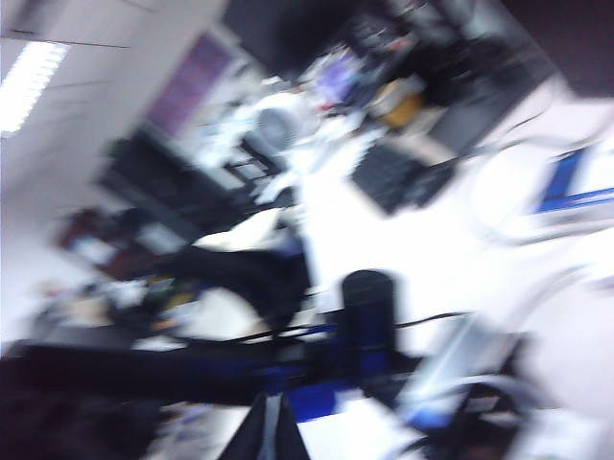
<question>The spot at x=374, y=331 is how far from the spot at x=361, y=130 in inches?</question>
<answer>about 46.7 inches</answer>
<question>Depth estimate for the spot at x=368, y=310, please. I need it in inches.</question>
<answer>about 14.7 inches</answer>
<question>Compare the depth of the spot at x=294, y=24 and the spot at x=216, y=254; which is closer to the camera?</question>
<answer>the spot at x=294, y=24</answer>
<question>distance the spot at x=368, y=310 and the spot at x=294, y=24
I need it in inches.</question>
<answer>about 47.8 inches</answer>
<question>Hey, which is nearer the camera, the spot at x=361, y=130 or the spot at x=453, y=199?</question>
<answer>the spot at x=453, y=199</answer>
<question>i need the depth for the spot at x=374, y=331
I need it in inches.</question>
<answer>about 14.7 inches</answer>
<question>I'd like the distance from the camera to the spot at x=468, y=214. I need it in inches.</question>
<answer>about 27.4 inches</answer>
<question>Say how far the spot at x=216, y=254 is from the spot at x=468, y=214. I need it in inches.</question>
<answer>about 53.9 inches</answer>
